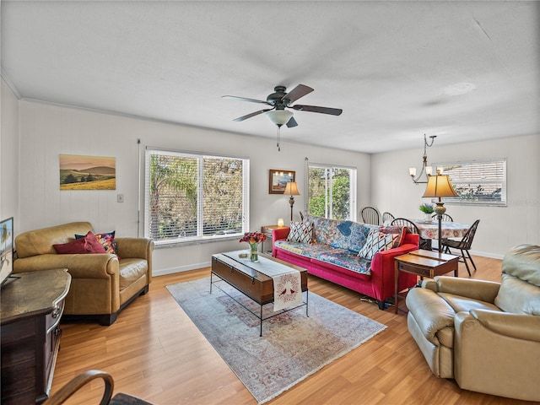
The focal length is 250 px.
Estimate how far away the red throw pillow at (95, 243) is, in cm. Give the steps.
Endpoints: (88, 231), (103, 253)
Actual size ~ 30.5 cm
Apparent size = sqrt((103 - 88)**2 + (253 - 231)**2) = 27 px
Distance from the camera = focal length * actual size / apparent size = 250 * 30.5 / 27 = 282.4 cm
